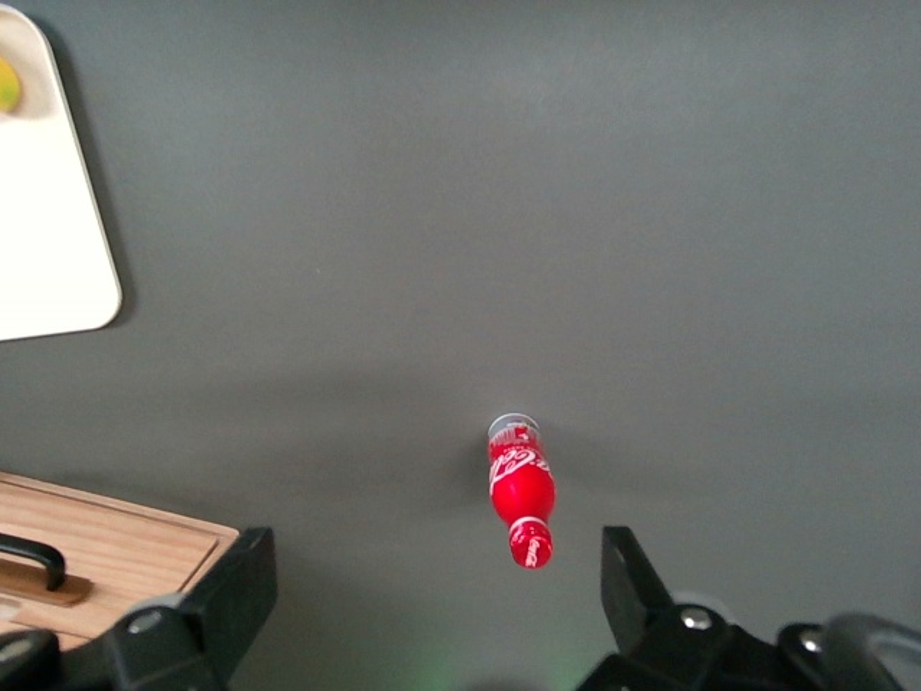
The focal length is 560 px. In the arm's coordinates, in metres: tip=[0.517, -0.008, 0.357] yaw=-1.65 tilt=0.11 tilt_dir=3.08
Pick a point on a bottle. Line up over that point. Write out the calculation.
Bottle: pixel (521, 490)
Where the gripper would land: (456, 310)
Error right in the image ≈ 0.048 m
Error up in the image ≈ -0.114 m
Image right, in the arm's axes = (cos(yaw), sin(yaw)) = (cos(-1.65), sin(-1.65)) = (-0.079, -0.997)
Image up, in the arm's axes = (-sin(yaw), cos(yaw)) = (0.997, -0.079)
Move = error right * image right + error up * image up = 0.048 * (-0.079, -0.997) + (-0.114) * (0.997, -0.079) = (-0.117, -0.039) m
Target = tip + move = (0.517, -0.008) + (-0.117, -0.039) = (0.400, -0.047) m
Distance to move = sqrt((-0.117)^2 + (-0.039)^2) = 0.123 m
Lined up already (within 0.02 m)? 0.123 >= 0.02, so no
